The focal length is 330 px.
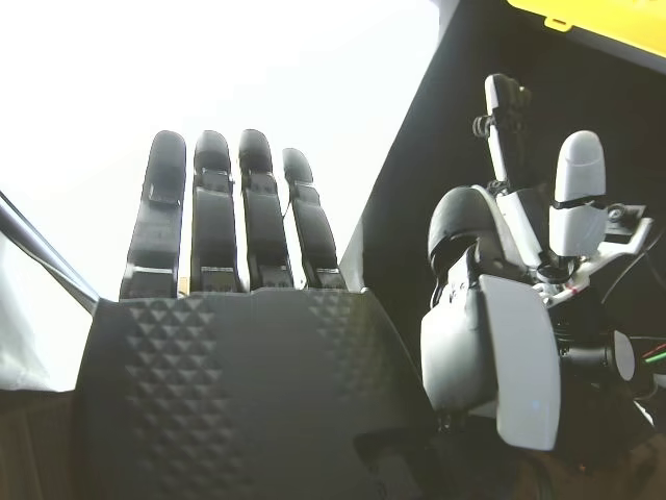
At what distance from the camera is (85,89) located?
0.32 meters

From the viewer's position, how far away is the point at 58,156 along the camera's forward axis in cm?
34.5

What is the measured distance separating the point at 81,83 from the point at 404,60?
424 millimetres

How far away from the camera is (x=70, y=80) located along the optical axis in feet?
1.02

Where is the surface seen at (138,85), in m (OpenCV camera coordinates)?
(-0.215, -0.189, 0.348)

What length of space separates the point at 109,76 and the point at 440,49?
47.3cm

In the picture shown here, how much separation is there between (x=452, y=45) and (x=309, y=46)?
255mm

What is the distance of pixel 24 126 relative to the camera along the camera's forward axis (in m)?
0.31

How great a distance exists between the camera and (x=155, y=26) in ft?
1.06

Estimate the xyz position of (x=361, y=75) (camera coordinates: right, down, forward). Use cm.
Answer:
(3.8, -27.3, 48.3)

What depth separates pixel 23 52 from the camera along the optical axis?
0.28m

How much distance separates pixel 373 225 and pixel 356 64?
1.153ft

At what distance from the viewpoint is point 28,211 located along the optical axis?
35.8cm

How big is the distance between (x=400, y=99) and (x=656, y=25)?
324 millimetres

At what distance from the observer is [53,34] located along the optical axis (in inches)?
11.16

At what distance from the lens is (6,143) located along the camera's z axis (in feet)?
1.02

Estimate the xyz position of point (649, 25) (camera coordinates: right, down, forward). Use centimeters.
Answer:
(29.3, -21.8, 28.7)
